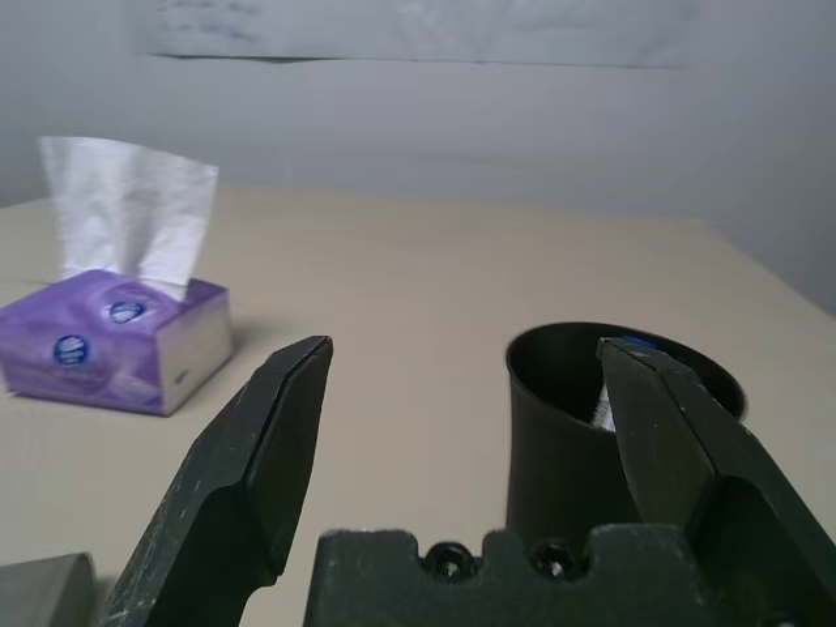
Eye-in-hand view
If the black cup were picked up and set down at the white tissue wad, it would have traveled across the image to the left.
the white tissue wad is the destination; in depth from the camera, the black cup goes farther
Sliding the black cup over to the white tissue wad would move it in the image in this vertical direction: up.
